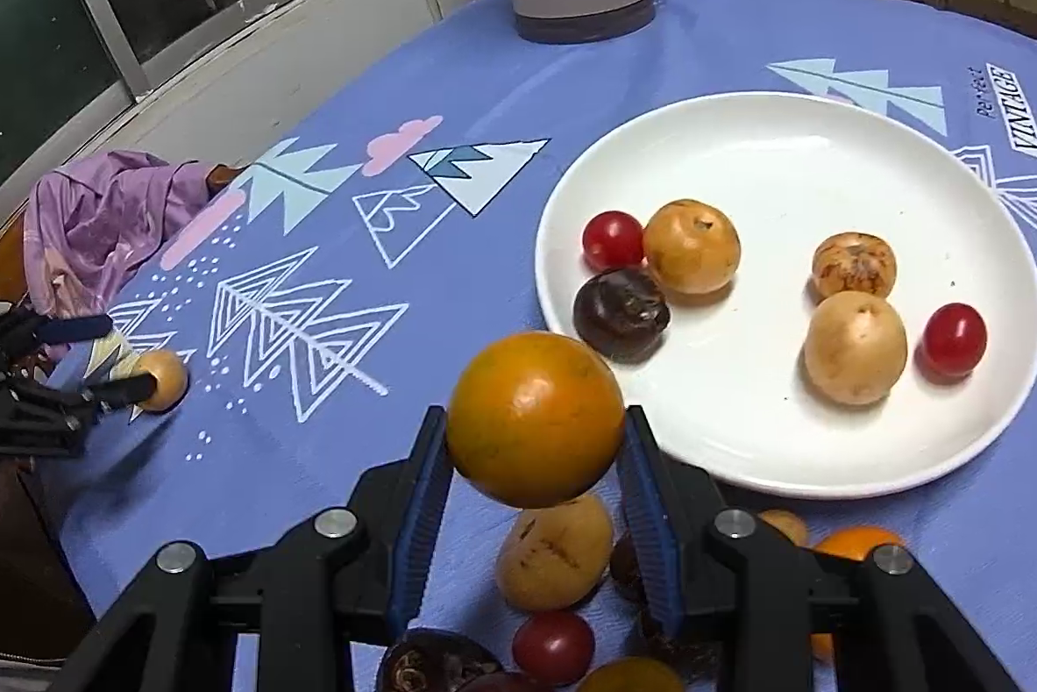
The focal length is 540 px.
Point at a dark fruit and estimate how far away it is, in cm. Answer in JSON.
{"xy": [621, 307], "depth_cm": 22.1}
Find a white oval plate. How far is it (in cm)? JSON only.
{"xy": [796, 168], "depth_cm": 29.2}
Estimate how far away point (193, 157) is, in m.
1.070
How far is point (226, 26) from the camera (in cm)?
111.6
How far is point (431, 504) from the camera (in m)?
0.092
